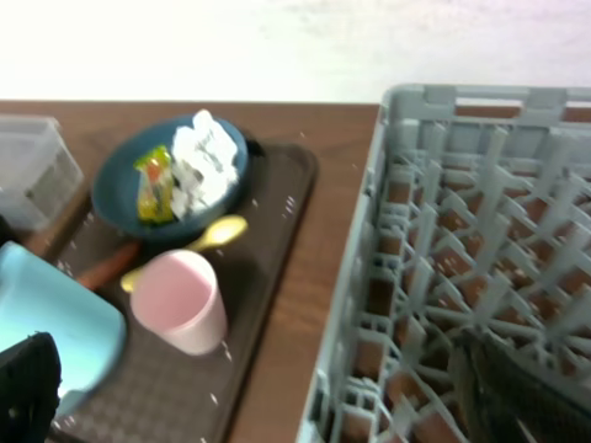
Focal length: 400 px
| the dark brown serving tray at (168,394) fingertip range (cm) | 31.6 |
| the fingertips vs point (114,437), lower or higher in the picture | higher |
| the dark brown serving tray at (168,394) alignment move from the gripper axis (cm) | left: 7.6 and down: 23.3 |
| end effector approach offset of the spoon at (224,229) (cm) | 35.1 |
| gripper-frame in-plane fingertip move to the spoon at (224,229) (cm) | left: 2.9 and down: 13.5 |
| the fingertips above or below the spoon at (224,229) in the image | below |
